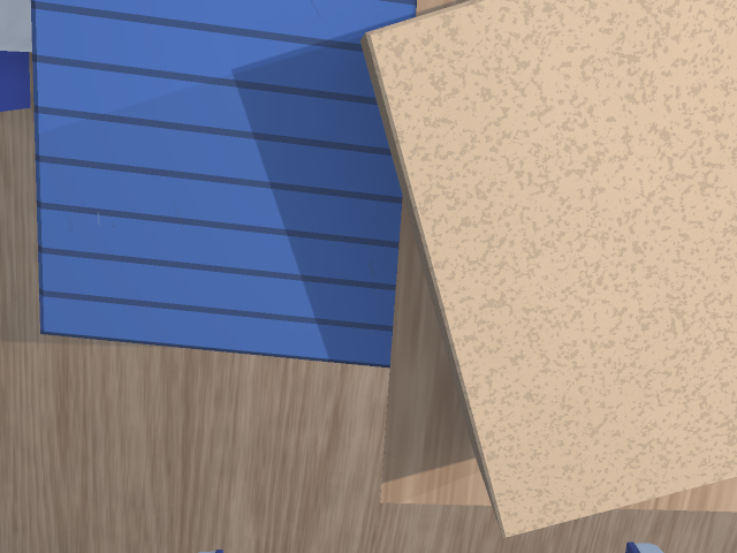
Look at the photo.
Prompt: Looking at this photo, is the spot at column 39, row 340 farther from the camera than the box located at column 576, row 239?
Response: yes

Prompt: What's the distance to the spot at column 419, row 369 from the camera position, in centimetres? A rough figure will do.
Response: 20 centimetres

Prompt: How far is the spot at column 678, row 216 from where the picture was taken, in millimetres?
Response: 142 millimetres

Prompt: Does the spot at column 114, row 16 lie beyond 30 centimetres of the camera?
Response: no

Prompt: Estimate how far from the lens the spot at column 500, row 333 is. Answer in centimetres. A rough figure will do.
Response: 15 centimetres

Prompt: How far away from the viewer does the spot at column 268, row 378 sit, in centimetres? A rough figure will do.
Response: 94 centimetres

